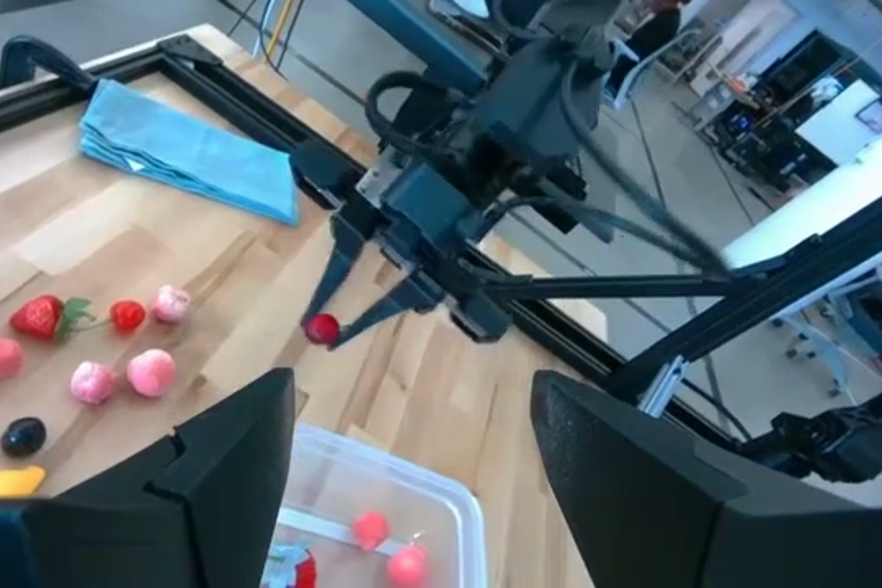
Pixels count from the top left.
1. In the wrist camera image, what side-to-side and up-down translation aligns the tool tip with the dark cherry at x=23, y=440?
21.8 cm left, 13.3 cm down
2. Should the end effector go left or right so it's aligned with the red cherry at x=320, y=327?
left
3. How far forward along the approach axis does the dark cherry at x=23, y=440 sit relative to the gripper's fingertips?
17.1 cm
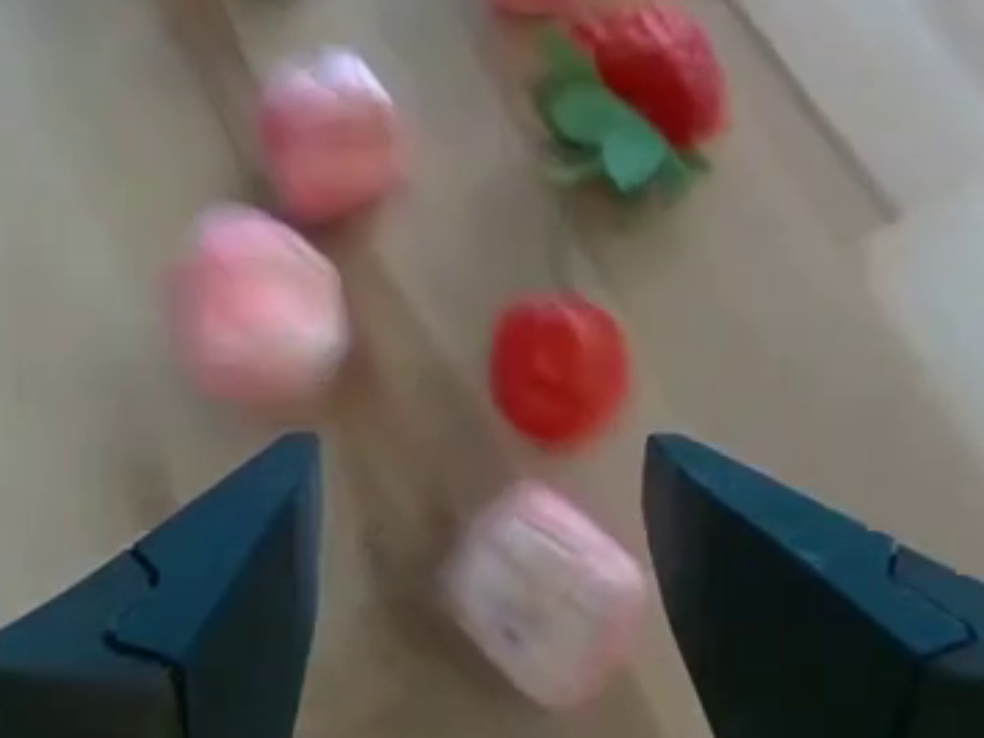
4. In the wrist camera image, what side-to-side and up-down translation aligns the tool tip with the small red fruit at x=642, y=40?
2.7 cm right, 4.6 cm up
5. Should the end effector go left or right so it's aligned with the red cherry at x=556, y=366?
right
6. How far forward along the approach axis does the small red fruit at x=642, y=40 sit relative to the gripper's fingertips?
6.6 cm
